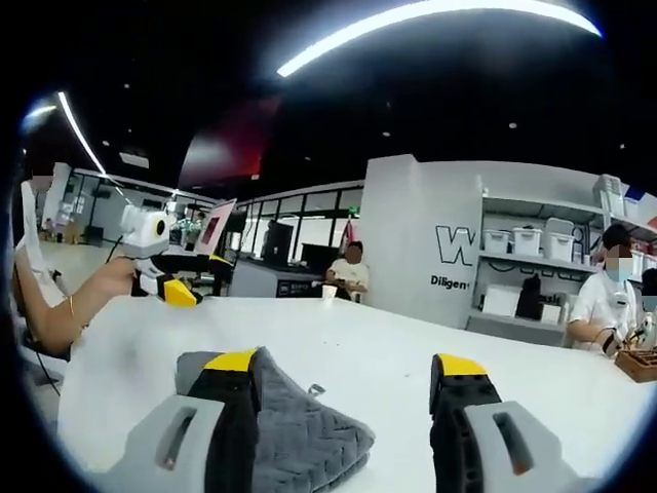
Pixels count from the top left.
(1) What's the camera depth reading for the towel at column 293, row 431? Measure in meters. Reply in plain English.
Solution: Estimated at 0.16 meters.
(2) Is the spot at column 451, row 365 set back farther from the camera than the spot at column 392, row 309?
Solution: no
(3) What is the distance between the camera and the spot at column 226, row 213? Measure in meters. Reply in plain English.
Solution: Roughly 0.71 meters from the viewpoint.
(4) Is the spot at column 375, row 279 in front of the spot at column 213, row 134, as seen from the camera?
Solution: no
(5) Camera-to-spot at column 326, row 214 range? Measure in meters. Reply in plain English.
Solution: Around 4.49 meters.
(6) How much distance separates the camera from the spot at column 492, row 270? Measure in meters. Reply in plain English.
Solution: Estimated at 2.10 meters.
